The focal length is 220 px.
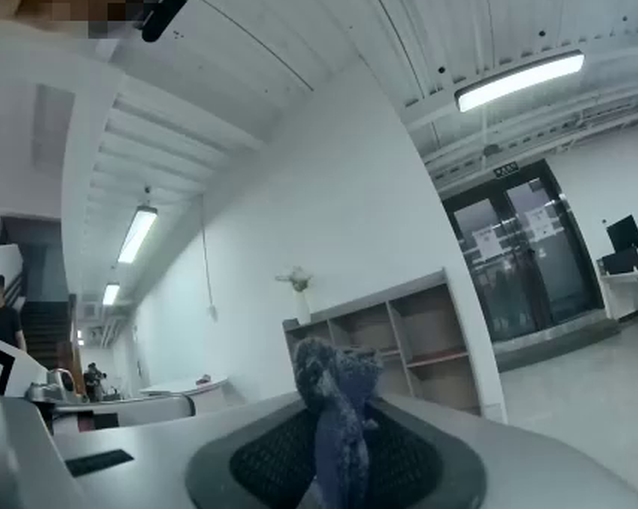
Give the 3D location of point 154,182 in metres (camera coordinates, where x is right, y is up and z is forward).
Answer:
(-1.535, 0.689, 1.872)

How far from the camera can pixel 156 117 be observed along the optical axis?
1.31m

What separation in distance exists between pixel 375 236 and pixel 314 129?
86.9 cm

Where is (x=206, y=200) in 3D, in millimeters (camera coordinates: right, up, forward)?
(-1102, 538, 2129)

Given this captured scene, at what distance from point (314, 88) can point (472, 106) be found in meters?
1.15

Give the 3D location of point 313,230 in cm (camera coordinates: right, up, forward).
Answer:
(-3.5, 13.6, 128.5)

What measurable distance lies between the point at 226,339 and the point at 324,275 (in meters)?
1.07

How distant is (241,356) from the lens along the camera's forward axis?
1548 millimetres

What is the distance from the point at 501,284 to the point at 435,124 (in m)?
2.38

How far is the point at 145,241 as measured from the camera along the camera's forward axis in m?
2.63

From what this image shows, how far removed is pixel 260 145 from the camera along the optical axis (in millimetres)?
1682

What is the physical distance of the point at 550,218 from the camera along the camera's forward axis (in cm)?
228.3

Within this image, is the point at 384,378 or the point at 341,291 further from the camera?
the point at 341,291

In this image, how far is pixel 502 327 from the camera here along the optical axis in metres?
2.53

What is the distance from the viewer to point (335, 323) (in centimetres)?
102.3

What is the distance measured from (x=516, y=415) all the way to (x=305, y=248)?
7.803 feet

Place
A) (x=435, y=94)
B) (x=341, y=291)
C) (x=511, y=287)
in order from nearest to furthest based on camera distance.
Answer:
(x=341, y=291) → (x=435, y=94) → (x=511, y=287)

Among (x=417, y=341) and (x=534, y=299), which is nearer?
(x=417, y=341)

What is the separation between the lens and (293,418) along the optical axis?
0.08 meters

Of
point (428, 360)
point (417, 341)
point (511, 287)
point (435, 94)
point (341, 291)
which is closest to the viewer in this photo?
point (428, 360)

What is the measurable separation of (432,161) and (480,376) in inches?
93.94

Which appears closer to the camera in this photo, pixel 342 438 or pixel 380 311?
pixel 342 438

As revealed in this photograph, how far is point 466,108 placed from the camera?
130.2cm
